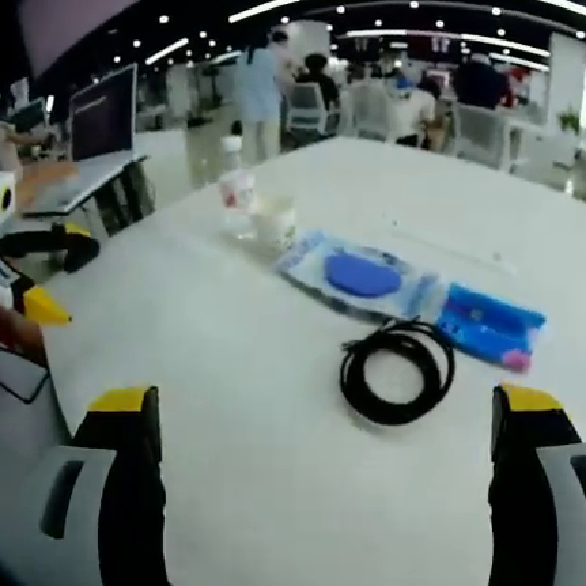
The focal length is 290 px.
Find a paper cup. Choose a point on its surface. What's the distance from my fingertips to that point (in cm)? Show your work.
Where the fingertips would meet: at (348, 383), depth ≈ 12.8 cm
Paper cup: at (273, 216), depth ≈ 39.2 cm
Ahead = object depth − fingertip depth = 39.2 − 12.8 = 26.4 cm
Right of the fingertips ≈ -8.0 cm
Down from the fingertips ≈ -12.2 cm
Total distance = √(ahead² + right² + down²) = √(26.4² + (-8.0)² + (-12.2)²) = 30.2 cm
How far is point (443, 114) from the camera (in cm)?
231.6
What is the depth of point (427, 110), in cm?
219.0
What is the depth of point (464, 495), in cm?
16.2
